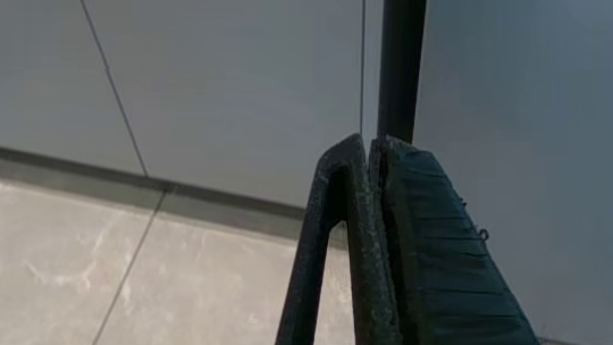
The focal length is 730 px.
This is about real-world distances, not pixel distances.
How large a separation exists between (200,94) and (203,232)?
28.7 cm

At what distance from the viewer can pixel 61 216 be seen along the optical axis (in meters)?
1.126

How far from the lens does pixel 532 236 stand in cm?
77.8

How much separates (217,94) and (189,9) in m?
0.127

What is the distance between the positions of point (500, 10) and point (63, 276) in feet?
2.511

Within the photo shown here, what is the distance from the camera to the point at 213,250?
3.528ft

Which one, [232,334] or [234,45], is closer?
[234,45]

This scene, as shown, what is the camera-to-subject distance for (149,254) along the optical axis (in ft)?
3.534

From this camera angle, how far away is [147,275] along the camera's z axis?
106.0 centimetres

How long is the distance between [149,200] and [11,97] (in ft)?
0.847

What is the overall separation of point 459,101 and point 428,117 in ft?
0.120

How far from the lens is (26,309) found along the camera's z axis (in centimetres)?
103.7

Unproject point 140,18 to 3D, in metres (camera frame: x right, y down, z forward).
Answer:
(-0.182, -0.168, 0.800)

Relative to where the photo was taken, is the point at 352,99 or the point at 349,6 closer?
the point at 349,6

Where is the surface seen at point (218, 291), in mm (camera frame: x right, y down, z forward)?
(-127, 169, 1038)

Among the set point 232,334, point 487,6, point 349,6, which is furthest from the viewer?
point 232,334

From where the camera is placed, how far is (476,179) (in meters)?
0.728

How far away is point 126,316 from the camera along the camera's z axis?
3.359ft

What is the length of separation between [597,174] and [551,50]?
155 millimetres

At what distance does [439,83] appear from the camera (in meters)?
0.640

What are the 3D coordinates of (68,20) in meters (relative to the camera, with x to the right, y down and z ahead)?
(-0.271, -0.172, 0.833)

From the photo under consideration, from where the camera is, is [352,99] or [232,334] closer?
[352,99]

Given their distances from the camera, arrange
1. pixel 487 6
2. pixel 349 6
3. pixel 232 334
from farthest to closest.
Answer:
pixel 232 334 > pixel 349 6 > pixel 487 6
